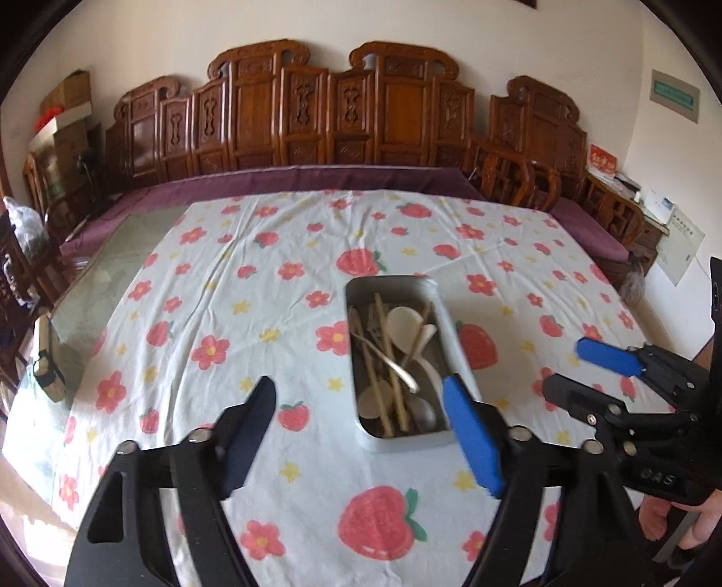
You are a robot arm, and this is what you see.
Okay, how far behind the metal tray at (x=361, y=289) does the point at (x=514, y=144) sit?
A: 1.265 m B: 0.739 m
B
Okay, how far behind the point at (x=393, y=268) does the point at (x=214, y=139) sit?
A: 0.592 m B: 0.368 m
A
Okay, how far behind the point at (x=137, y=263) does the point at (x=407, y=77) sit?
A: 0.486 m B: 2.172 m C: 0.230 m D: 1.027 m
A
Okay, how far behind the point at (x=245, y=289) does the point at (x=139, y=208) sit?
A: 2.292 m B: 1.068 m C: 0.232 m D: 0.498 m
D
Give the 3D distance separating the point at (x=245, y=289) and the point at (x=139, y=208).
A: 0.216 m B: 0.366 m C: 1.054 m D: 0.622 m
C
